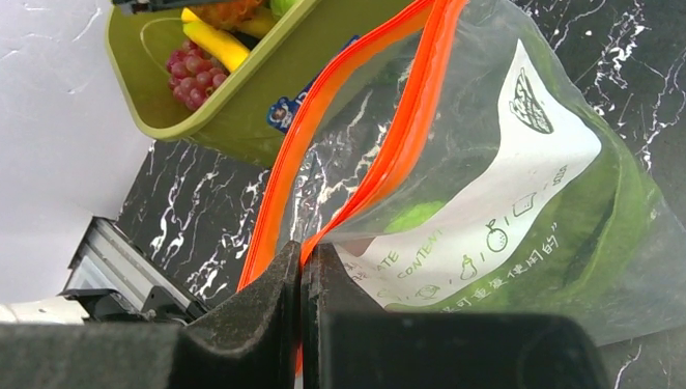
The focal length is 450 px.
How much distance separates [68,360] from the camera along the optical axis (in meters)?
0.031

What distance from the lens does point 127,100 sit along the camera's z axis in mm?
447

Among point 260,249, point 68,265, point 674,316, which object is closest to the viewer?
point 260,249

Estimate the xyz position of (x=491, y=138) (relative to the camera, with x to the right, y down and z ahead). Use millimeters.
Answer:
(49, -18, 149)

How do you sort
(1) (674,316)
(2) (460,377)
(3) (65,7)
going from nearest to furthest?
(2) (460,377) < (1) (674,316) < (3) (65,7)

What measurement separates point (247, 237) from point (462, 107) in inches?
17.00

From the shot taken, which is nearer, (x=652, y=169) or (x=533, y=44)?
(x=533, y=44)

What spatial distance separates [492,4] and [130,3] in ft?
0.883

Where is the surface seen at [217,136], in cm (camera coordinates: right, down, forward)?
(-11.6, -5.3, 41.0)

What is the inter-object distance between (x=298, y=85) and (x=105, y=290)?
32.2 cm

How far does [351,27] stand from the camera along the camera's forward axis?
39.6cm

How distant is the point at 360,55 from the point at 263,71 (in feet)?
0.688

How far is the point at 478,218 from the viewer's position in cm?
15.8

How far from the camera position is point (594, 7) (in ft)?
1.323

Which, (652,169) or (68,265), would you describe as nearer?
(652,169)

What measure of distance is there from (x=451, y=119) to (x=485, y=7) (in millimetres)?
43

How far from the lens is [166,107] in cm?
47.4

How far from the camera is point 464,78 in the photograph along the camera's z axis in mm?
147

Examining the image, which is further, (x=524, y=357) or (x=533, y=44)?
(x=533, y=44)

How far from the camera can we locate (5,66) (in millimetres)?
551

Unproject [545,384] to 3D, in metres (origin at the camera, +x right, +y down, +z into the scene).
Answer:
(0.014, 0.013, 0.031)

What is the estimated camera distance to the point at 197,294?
0.561 m

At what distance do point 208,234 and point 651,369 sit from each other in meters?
0.473
